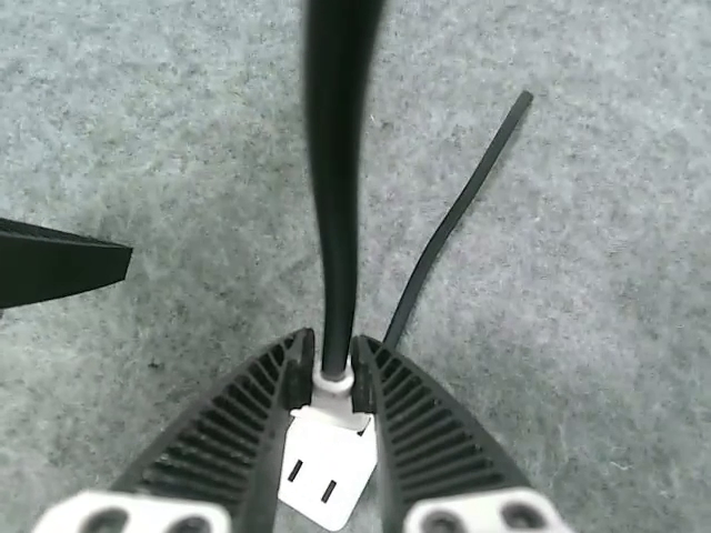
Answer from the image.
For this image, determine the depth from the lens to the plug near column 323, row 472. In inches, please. About 6.6 inches.
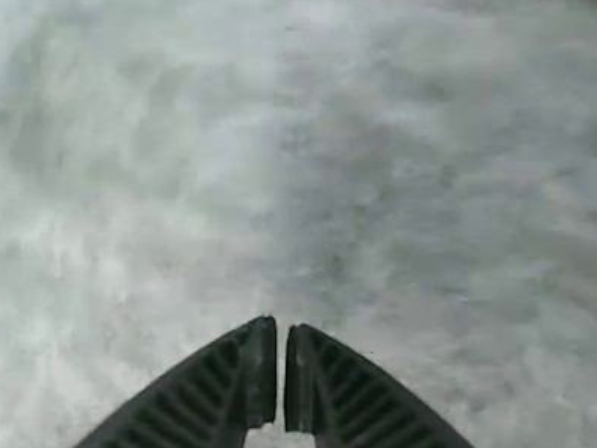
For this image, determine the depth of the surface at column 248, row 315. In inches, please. About 5.3 inches.
